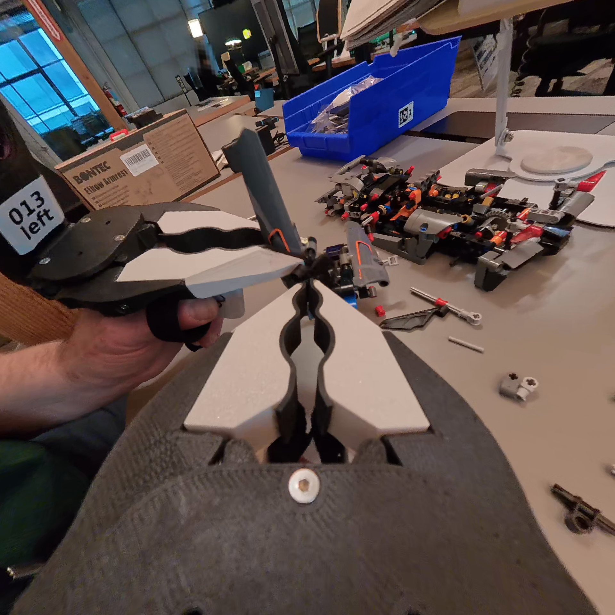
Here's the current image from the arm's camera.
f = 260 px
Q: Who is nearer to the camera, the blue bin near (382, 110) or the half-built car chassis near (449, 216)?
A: the half-built car chassis
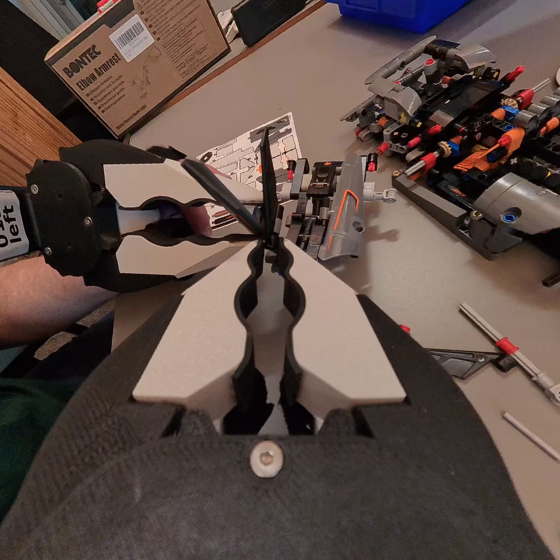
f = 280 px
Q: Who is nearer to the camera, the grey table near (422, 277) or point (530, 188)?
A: point (530, 188)
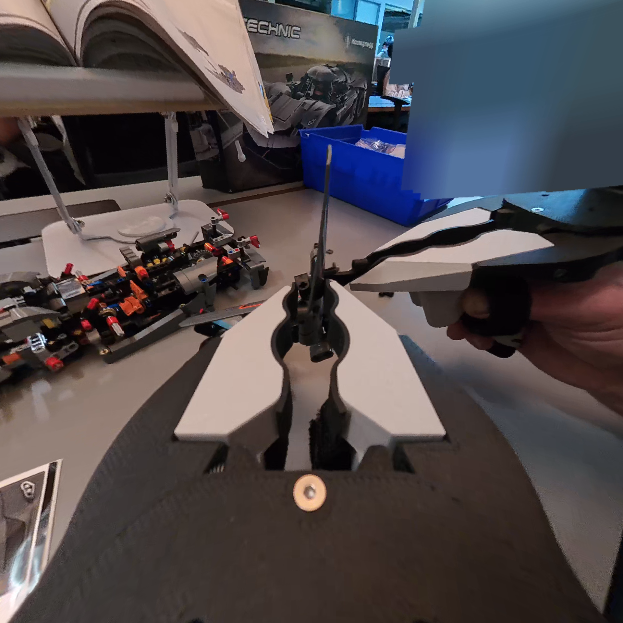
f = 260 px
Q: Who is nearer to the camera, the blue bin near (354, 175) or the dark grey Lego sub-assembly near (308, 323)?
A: the dark grey Lego sub-assembly
